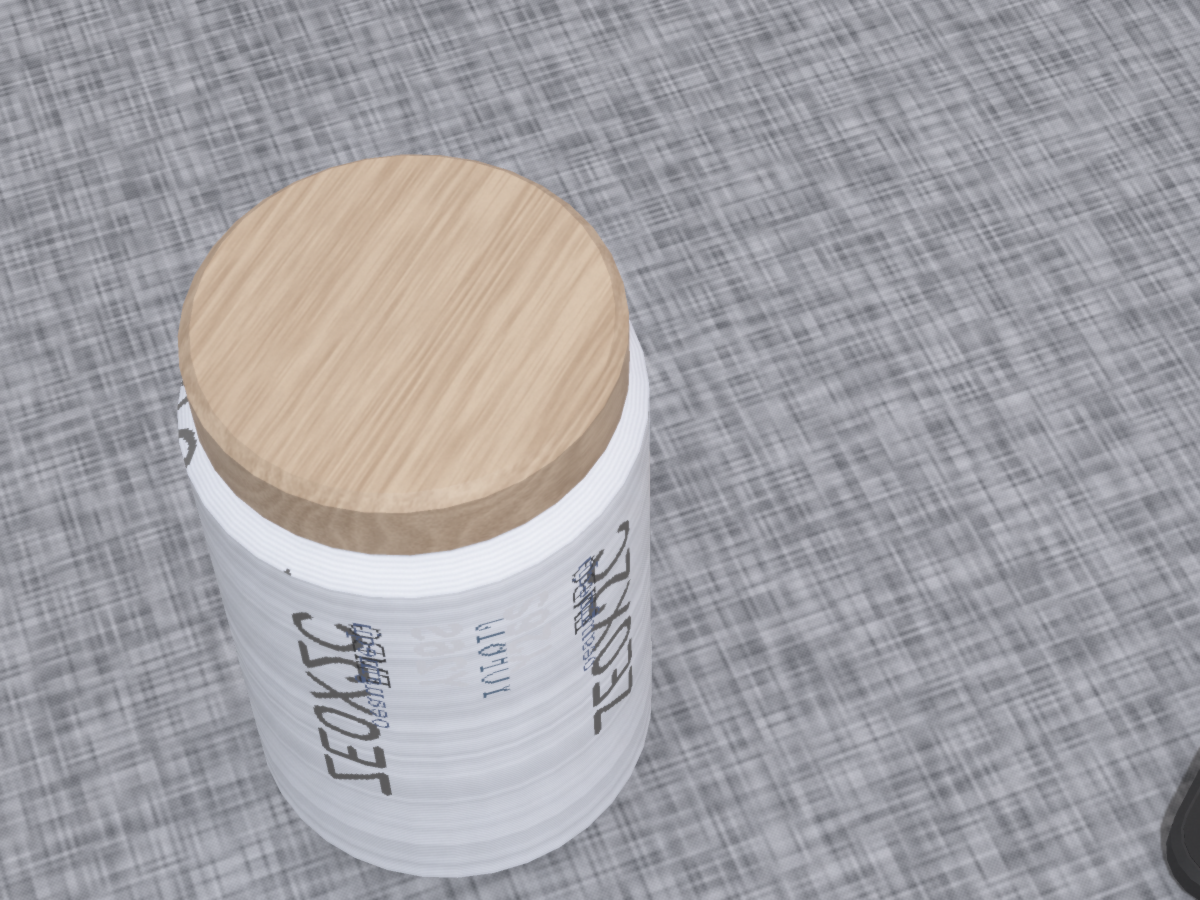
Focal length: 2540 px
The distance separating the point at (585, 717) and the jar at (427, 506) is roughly 0.076 m.
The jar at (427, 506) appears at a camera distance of 0.355 m.
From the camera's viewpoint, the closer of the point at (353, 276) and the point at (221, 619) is the point at (353, 276).
